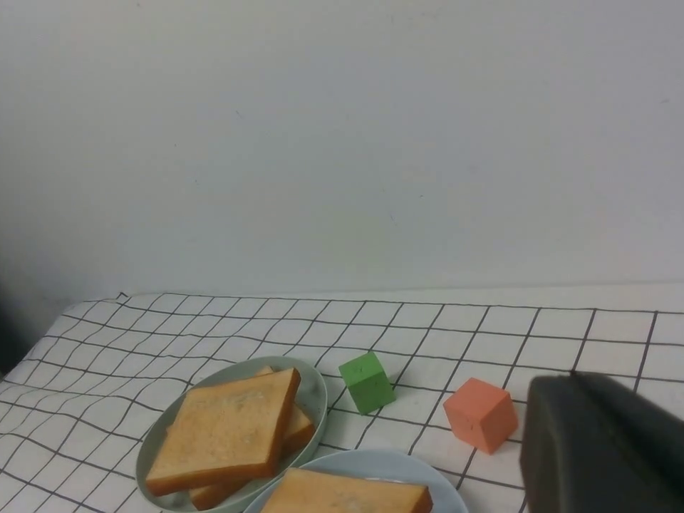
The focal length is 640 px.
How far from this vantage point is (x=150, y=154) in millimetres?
760

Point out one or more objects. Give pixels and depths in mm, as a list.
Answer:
- orange-red cube [479, 416]: 472 mm

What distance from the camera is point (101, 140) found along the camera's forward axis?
780mm

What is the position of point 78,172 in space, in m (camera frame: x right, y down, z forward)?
(-0.343, -0.110, 0.832)

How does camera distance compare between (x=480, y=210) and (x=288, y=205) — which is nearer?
(x=480, y=210)

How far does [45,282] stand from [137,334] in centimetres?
28.7

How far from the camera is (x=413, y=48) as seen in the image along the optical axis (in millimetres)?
554

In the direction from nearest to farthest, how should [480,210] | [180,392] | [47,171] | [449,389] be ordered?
[449,389] → [480,210] → [180,392] → [47,171]

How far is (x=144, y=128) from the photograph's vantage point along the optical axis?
73.8 centimetres

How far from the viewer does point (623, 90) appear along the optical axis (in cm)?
50.8

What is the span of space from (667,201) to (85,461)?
0.59 m

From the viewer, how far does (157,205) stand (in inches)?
31.80

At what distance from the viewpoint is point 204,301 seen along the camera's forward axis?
2.808 ft

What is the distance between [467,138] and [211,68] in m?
0.27

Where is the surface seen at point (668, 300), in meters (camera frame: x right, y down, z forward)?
(0.275, 0.037, 0.560)

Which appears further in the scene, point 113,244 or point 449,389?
point 113,244

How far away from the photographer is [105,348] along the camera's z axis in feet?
2.75

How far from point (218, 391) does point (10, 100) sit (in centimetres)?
48.6
